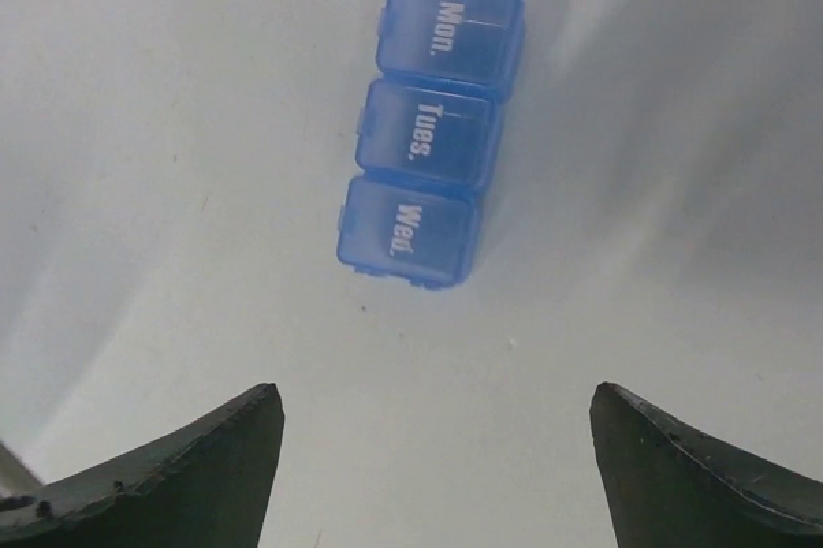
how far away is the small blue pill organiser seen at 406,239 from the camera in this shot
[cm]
17.1 centimetres
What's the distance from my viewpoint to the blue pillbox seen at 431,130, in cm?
16.7 centimetres
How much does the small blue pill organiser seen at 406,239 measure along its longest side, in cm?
4.0 centimetres
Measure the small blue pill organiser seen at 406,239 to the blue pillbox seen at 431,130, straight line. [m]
0.032 metres
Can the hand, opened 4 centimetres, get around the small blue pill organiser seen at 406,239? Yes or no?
yes
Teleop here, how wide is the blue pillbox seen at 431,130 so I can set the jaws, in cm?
2.5 centimetres
